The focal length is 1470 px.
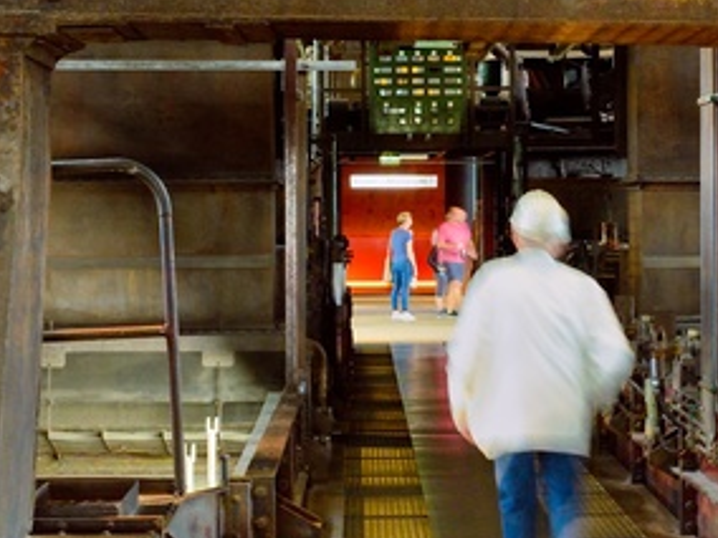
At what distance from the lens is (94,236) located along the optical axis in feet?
40.0

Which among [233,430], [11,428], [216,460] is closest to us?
[11,428]

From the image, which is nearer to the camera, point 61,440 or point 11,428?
point 11,428

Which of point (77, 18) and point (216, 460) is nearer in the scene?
point (77, 18)

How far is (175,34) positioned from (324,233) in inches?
497

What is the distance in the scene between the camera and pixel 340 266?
18.2 metres

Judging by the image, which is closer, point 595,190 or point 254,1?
point 254,1

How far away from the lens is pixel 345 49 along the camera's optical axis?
19.7 metres

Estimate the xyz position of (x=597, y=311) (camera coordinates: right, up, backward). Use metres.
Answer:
(0.93, -0.17, -5.69)

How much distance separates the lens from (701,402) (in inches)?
365

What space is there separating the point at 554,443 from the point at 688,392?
4.36 metres

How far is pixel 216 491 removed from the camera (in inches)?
237

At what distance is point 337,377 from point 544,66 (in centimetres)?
713

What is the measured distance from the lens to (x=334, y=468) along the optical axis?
464 inches

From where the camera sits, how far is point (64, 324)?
12051 millimetres

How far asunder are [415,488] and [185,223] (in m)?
3.02

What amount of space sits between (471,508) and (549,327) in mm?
4476

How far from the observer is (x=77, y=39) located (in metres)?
4.90

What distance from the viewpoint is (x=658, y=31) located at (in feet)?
16.1

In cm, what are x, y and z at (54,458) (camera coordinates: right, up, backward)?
(-241, -150, -1189)

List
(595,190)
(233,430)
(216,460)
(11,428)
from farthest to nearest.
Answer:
(595,190)
(233,430)
(216,460)
(11,428)

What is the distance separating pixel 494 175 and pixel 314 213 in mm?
5401

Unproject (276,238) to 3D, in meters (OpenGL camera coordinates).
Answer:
(-0.68, 0.25, -12.36)
